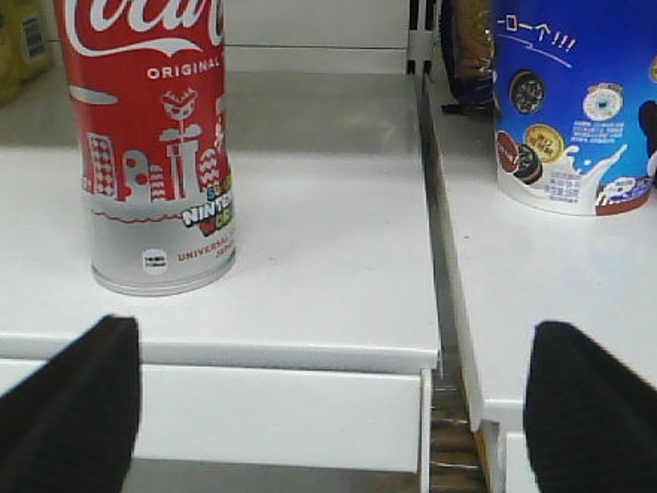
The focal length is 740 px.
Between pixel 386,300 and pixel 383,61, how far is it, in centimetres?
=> 31.6 centimetres.
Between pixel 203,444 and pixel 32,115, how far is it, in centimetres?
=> 29.1 centimetres.
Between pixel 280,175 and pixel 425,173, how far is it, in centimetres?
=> 8.2 centimetres.
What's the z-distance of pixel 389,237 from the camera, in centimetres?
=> 29.7 centimetres.
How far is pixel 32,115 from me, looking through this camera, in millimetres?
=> 444 millimetres.
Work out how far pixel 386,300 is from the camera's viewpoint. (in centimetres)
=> 25.5 centimetres.
